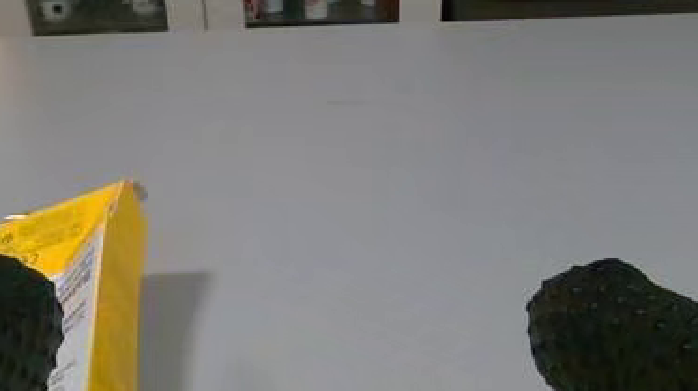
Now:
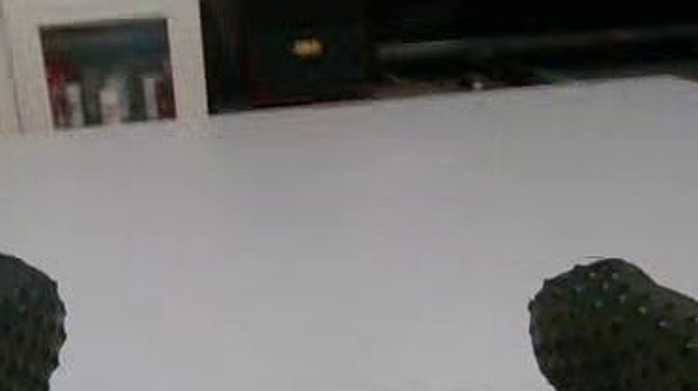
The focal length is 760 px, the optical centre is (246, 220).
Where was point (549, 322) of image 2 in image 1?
on the gripper
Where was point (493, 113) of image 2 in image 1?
out of view
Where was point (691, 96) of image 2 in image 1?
out of view
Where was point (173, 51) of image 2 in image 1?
out of view
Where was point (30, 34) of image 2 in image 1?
out of view
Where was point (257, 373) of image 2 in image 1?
out of view
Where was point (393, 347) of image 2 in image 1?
out of view
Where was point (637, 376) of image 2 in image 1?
on the gripper
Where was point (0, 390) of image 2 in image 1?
on the gripper
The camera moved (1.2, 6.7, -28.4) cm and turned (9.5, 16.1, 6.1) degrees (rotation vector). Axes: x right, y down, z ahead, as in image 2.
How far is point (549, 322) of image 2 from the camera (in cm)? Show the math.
In image 1: it moves with the camera, so can't triangulate
Depth ≈ 10.2 cm
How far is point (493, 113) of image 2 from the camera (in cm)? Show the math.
In image 1: out of view, so can't triangulate
Depth ≈ 87.6 cm
